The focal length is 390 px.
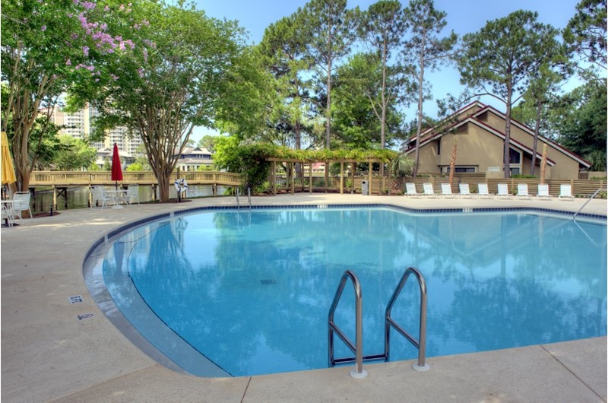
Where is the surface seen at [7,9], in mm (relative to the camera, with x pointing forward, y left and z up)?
(7965, 6050, 3912)

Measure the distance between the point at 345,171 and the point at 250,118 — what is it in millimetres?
13158

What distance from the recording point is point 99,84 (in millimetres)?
11445

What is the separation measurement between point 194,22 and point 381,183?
12.8 m

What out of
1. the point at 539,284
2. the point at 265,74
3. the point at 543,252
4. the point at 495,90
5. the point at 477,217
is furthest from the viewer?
the point at 495,90

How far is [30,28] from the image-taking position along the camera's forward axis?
26.4ft

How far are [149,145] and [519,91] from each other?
21.7 metres

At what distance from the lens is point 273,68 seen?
28281 mm

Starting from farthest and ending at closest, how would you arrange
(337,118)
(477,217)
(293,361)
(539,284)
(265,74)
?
(337,118) > (265,74) > (477,217) > (539,284) > (293,361)

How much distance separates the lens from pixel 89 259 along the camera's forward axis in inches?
275

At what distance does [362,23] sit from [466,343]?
2506cm

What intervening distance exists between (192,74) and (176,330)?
12808mm

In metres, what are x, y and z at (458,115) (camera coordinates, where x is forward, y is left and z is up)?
(25.72, -10.18, 5.68)

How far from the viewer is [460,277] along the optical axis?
6.80 meters

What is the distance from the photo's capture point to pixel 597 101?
28.9 m

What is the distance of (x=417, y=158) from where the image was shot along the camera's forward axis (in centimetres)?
2505

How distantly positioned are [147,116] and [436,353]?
15.0 meters

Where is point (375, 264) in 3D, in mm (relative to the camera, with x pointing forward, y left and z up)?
(7477, -1374, -1214)

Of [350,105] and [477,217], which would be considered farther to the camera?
[350,105]

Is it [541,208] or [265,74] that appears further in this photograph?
[265,74]

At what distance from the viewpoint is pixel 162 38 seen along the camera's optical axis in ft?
46.1

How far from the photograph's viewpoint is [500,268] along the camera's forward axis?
24.5ft

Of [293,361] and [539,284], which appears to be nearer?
[293,361]
